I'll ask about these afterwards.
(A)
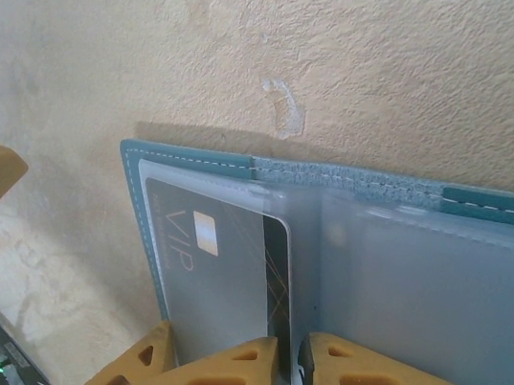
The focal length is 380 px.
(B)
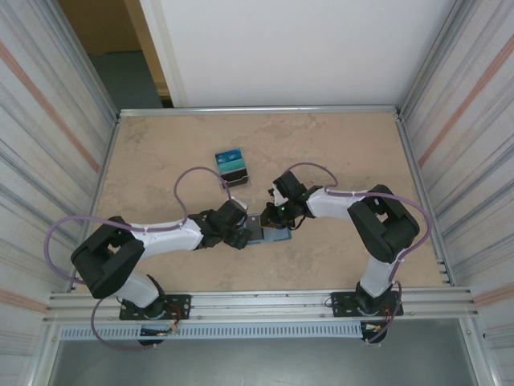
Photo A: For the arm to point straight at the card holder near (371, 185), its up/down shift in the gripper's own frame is 0.04 m up.
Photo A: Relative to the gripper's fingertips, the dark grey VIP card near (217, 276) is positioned 0.02 m left, 0.01 m up and 0.02 m forward.
